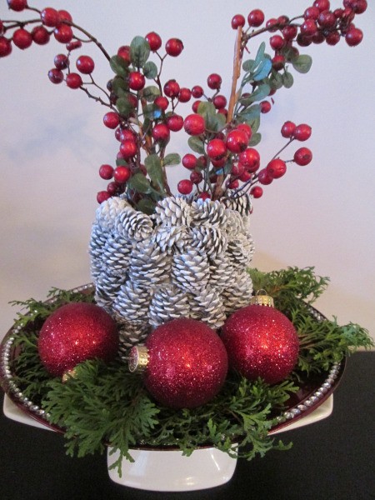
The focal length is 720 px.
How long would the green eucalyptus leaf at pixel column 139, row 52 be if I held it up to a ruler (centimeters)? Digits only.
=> 2.6
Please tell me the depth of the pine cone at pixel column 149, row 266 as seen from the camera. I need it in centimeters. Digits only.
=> 64.8
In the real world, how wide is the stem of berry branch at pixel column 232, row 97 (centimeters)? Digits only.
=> 0.6
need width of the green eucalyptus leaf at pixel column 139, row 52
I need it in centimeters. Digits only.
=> 1.7
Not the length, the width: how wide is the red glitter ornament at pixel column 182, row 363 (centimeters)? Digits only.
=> 7.5
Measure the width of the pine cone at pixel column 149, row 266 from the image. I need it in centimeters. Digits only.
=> 4.0
